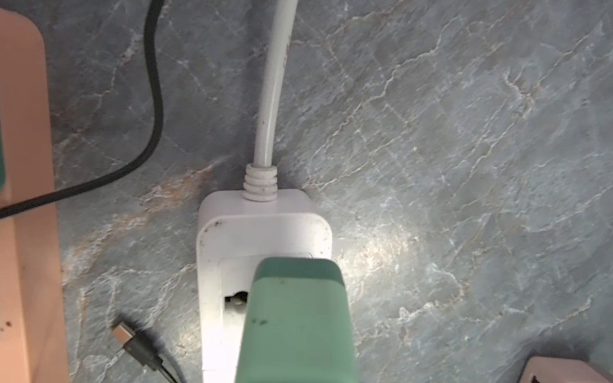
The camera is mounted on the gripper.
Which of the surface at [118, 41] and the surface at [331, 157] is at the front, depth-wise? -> the surface at [118, 41]
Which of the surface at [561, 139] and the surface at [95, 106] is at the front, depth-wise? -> the surface at [95, 106]
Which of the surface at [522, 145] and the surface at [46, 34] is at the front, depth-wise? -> the surface at [46, 34]
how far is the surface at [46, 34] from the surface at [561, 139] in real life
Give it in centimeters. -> Around 22cm, point to point.
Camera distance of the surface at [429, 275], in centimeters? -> I'd estimate 18cm.
